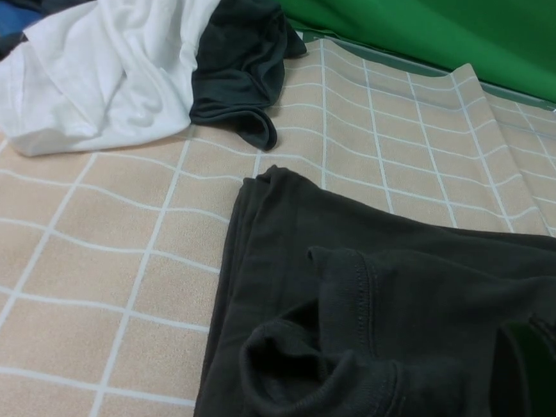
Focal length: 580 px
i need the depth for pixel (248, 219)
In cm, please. I'd estimate 33.1 centimetres.
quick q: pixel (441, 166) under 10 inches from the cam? No
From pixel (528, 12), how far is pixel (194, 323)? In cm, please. roughly 49.7 centimetres
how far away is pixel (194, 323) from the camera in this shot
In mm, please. 276 millimetres from the camera.
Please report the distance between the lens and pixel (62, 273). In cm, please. I'd estimate 28.5 centimetres.
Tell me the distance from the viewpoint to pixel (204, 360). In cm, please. 25.9 centimetres or so.
